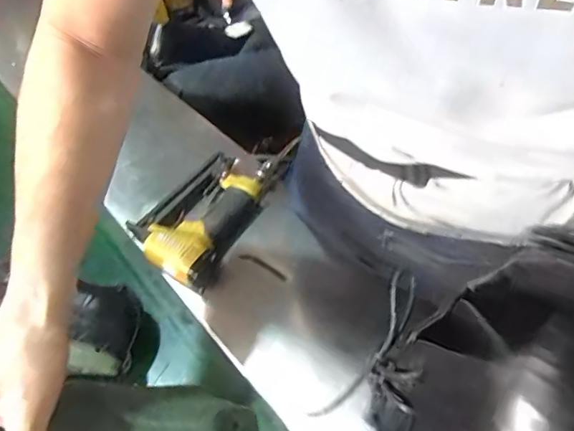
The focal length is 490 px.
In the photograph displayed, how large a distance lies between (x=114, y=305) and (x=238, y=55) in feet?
1.964

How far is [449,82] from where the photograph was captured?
0.289 meters

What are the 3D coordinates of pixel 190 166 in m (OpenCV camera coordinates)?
(-0.165, -0.083, 0.810)

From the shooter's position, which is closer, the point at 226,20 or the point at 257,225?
the point at 257,225

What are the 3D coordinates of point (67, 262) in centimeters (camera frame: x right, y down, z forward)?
(-16.0, 3.4, 34.5)

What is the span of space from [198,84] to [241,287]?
0.456 metres

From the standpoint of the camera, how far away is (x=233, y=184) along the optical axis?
668mm

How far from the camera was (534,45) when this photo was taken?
0.253 meters

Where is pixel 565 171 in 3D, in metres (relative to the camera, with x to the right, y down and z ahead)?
(0.185, -0.030, 0.340)

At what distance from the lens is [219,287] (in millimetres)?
624

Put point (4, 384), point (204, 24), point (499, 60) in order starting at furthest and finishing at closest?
point (204, 24) > point (4, 384) > point (499, 60)

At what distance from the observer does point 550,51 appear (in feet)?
0.831

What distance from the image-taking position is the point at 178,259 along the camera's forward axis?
1.911ft

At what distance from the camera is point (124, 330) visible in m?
0.563

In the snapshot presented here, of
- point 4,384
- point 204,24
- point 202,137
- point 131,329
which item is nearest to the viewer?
point 4,384

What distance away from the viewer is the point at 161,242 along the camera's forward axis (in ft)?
1.970

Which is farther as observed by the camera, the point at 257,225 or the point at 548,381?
the point at 257,225

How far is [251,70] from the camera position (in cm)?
98.4

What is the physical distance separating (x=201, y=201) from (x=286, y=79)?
45.5 cm

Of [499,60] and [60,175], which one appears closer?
[499,60]

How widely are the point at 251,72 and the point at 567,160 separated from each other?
0.749m

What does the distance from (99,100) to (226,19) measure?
0.762 metres

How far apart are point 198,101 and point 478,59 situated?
0.705 meters
